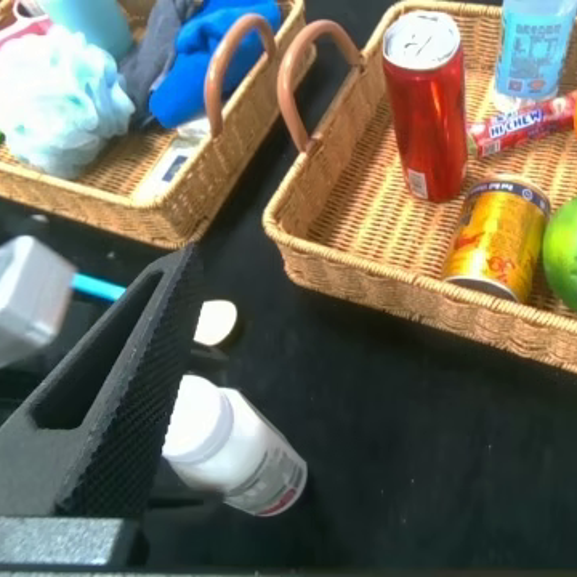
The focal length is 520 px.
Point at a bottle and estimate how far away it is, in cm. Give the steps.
Position in the image: (229, 457)
Opposite edges: (216, 492), (254, 408)
Apparent size = sqrt((254 - 216)^2 + (492 - 408)^2) = 92 px
Real size: about 4.8 cm
Distance from the camera = focal length * real size / apparent size = 520 * 4.8 / 92 = 27.1 cm
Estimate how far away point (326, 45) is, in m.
0.60
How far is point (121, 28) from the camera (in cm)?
61.9
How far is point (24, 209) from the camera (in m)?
0.55
